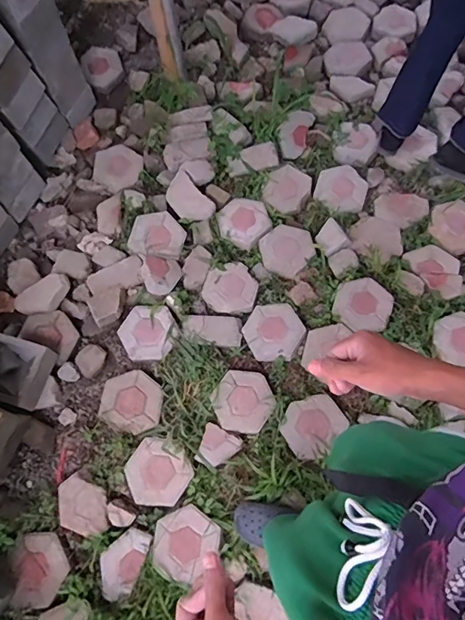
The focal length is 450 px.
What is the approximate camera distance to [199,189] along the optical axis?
1765mm

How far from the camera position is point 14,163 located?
5.271 ft

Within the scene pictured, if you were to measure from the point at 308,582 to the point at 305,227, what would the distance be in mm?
1383

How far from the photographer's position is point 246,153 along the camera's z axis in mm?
1829

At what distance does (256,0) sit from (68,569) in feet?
8.145

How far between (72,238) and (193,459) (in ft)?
3.157

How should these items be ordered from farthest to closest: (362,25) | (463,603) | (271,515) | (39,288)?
(362,25) → (39,288) → (271,515) → (463,603)

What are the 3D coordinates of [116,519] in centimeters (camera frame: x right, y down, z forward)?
(-35.7, 64.4, 137.3)

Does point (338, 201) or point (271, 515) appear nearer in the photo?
point (271, 515)

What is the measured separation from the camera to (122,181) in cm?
178.6

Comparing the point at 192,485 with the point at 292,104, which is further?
the point at 292,104

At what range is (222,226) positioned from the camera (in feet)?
5.722

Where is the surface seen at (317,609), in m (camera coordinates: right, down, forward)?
(0.092, 0.328, 0.488)

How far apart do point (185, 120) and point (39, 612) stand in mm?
1757

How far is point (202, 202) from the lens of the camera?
5.723 feet

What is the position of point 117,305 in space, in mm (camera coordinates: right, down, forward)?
(-406, -15, 1581)

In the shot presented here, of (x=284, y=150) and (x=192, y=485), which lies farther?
(x=284, y=150)

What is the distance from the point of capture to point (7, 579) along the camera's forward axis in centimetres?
130.7

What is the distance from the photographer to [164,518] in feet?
4.479

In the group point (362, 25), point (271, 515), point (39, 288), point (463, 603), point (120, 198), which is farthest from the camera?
point (362, 25)

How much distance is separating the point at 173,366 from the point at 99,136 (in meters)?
1.036

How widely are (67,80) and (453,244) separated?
1.608m

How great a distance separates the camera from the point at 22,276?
5.367 ft
